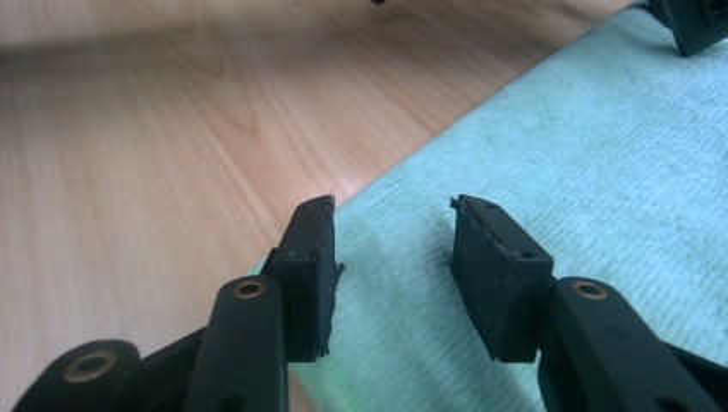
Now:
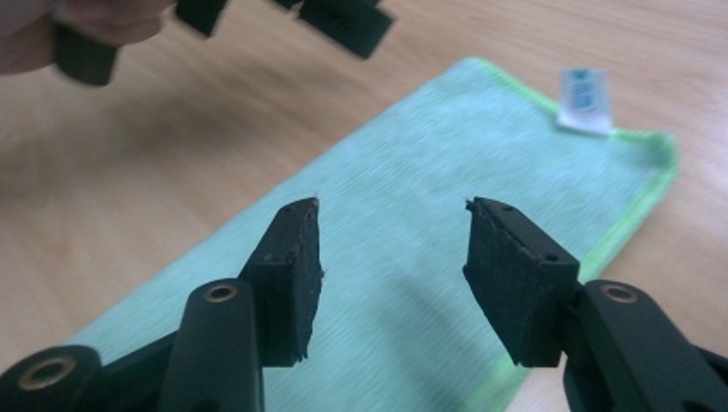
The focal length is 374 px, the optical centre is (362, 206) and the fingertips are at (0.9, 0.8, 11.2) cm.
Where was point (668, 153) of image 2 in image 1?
out of view
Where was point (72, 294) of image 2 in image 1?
[270, 182]
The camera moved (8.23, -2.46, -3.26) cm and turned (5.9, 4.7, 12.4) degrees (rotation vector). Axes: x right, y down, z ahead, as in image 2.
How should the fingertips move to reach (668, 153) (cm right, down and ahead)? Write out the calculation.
Same point in image 1: out of view, so can't triangulate
Depth by eye ≈ 16.9 cm
Right of the camera ≈ 14.0 cm
Down from the camera ≈ -2.4 cm
Offset = (right, down, depth) - fingertips = (14.0, -2.4, 16.9) - (0.9, 0.8, 11.2) = (13.1, -3.2, 5.7) cm
Would the fingertips close on that exact spot? no
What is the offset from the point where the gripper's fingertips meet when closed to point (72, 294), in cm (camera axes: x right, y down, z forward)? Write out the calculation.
Same point in image 1: (270, 182)
Lens distortion: small
Without the rotation = (270, 182) rotated by (-5.9, -4.7, -12.4) degrees = (238, 244)
Parallax in x = 238 - 72 = 166 px
Pixels from centre = 238 - 362 = -124 px
Depth = (focal length * move right - pixels from centre * move ahead) / parallax = (374 * 8.23 - (-124) * (-3.26)) / 166 = (3078.02 - 404.24) / 166 = 2673.78 / 166 = 16.1 cm
Right of the camera = (x - centre x) * depth / focal length = (72 - 362) * 16.1 / 374 = -12.5 cm
Down from the camera = (y - centre y) * depth / focal length = (294 - 206) * 16.1 / 374 = 3.8 cm
Offset = (right, down, depth) - fingertips = (-12.5, 3.8, 16.1) - (0.9, 0.8, 11.2) = (-13.4, 3.0, 4.9) cm
Would the fingertips close on that exact spot? no
